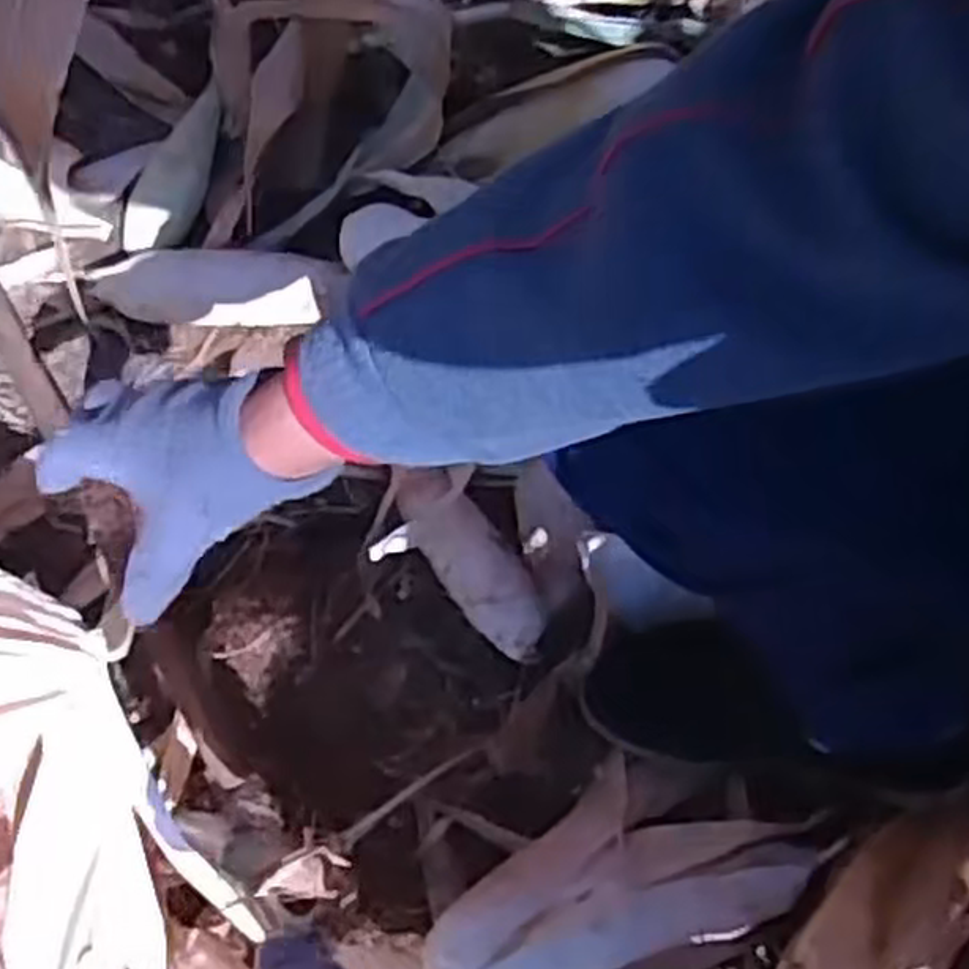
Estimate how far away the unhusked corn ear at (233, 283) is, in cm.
83.1
